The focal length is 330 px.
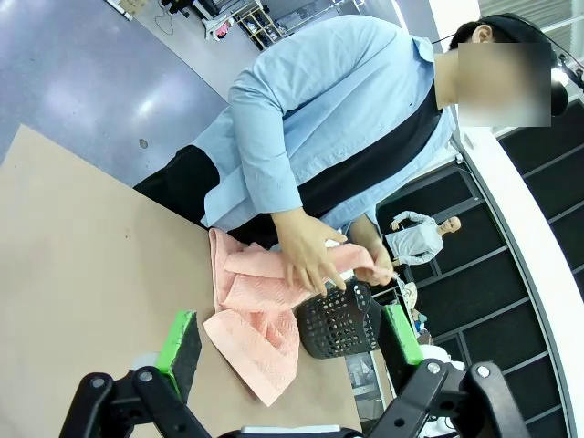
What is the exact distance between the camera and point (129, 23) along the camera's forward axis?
2.231 metres

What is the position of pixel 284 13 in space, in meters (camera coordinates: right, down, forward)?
(-0.097, -3.171, 4.267)

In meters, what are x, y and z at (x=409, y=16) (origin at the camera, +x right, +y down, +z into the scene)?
(1.511, -2.648, 3.448)

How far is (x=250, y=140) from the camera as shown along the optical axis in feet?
1.919

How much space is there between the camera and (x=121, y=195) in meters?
0.556

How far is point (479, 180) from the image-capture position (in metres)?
4.944

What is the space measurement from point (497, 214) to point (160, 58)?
5047 millimetres

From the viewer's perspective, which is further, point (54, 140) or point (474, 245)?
point (474, 245)

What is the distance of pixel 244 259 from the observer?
2.362ft

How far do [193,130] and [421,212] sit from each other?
4.191 meters

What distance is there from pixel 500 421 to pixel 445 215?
5.638 metres

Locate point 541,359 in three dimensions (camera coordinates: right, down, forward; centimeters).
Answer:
(338.1, 181.1, 327.1)

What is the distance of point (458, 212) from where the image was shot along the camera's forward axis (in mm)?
4998

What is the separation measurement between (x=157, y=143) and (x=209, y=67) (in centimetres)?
181.7

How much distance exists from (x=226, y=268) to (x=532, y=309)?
15.496ft

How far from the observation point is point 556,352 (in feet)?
10.224

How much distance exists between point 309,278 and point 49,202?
0.485 metres

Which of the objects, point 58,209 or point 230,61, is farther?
point 230,61

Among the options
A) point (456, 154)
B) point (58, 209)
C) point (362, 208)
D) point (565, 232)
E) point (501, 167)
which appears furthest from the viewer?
point (456, 154)

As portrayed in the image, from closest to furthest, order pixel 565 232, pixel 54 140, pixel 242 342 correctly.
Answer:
pixel 242 342
pixel 54 140
pixel 565 232

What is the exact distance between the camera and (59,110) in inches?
55.14

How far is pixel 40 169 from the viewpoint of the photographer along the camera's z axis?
15.94 inches
